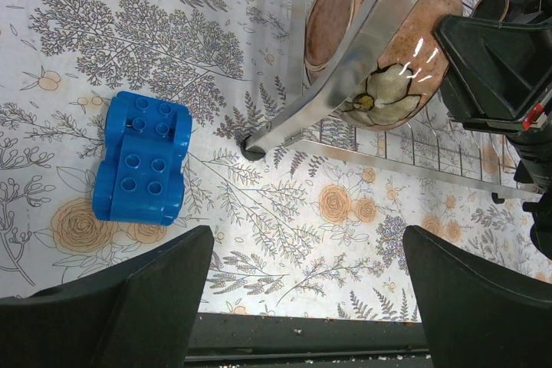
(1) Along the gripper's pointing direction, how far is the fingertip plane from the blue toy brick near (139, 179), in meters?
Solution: 0.064
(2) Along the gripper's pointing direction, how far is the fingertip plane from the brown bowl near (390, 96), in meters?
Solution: 0.108
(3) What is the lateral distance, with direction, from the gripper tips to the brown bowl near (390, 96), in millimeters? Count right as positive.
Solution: 53
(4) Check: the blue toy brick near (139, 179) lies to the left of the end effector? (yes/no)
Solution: Yes
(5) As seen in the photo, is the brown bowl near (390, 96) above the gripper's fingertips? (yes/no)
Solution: Yes
